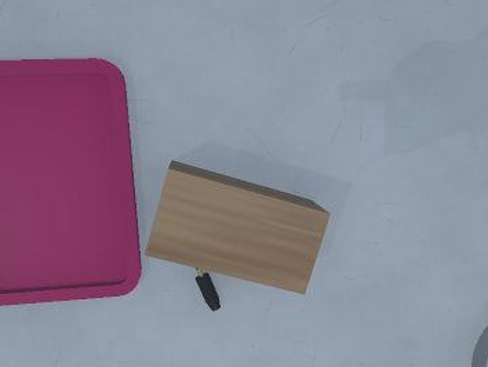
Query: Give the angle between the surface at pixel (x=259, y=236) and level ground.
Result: About 0 degrees.
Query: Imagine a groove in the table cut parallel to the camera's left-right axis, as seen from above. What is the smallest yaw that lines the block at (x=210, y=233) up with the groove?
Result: About 16 degrees.
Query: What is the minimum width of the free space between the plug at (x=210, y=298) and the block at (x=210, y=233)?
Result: About 0.5 cm.
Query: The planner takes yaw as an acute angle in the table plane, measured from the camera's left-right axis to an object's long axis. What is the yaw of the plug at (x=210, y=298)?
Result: About 68 degrees.
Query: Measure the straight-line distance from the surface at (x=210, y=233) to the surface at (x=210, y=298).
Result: About 6.4 cm.
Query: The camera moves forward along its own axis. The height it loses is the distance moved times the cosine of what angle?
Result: About 9 degrees.
